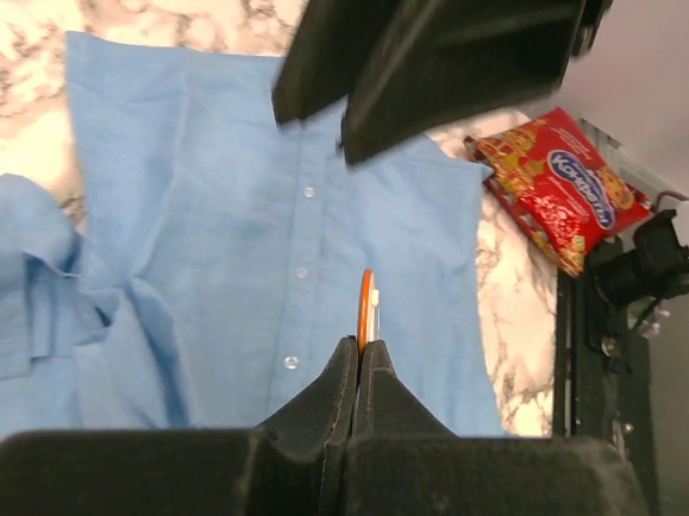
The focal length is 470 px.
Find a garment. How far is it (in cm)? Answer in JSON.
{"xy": [220, 260], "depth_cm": 39.1}
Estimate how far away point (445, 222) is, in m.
0.53
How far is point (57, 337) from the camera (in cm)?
32.7
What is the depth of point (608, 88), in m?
0.71
